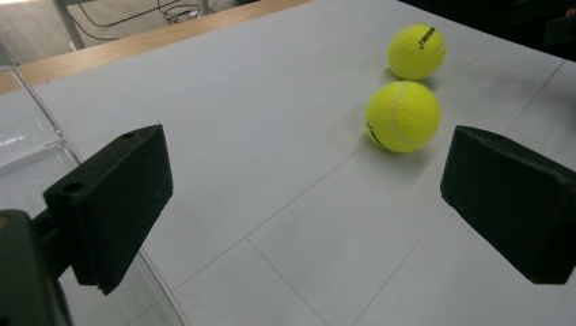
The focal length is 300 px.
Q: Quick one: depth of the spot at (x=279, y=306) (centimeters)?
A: 18.5 centimeters, roughly.
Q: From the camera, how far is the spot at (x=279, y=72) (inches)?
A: Depth: 14.7 inches.
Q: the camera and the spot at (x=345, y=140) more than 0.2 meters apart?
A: yes
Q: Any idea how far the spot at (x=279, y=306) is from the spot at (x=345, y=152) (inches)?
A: Estimated: 6.1 inches.
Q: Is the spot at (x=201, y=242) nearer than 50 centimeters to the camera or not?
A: yes
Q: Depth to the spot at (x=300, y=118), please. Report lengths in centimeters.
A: Roughly 31.4 centimeters.
